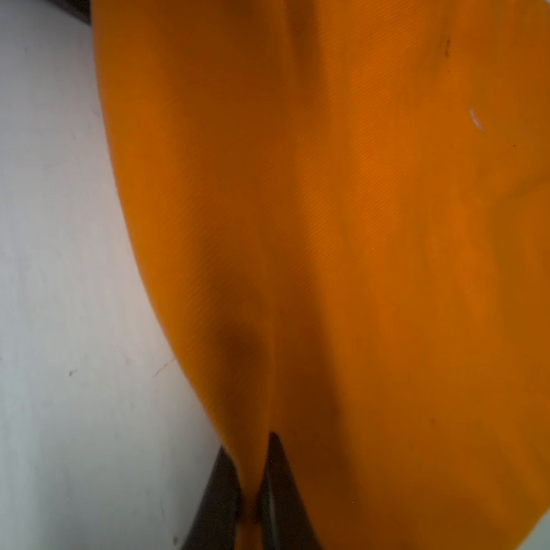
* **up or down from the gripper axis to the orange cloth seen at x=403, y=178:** up
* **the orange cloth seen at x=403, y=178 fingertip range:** 4.6 in
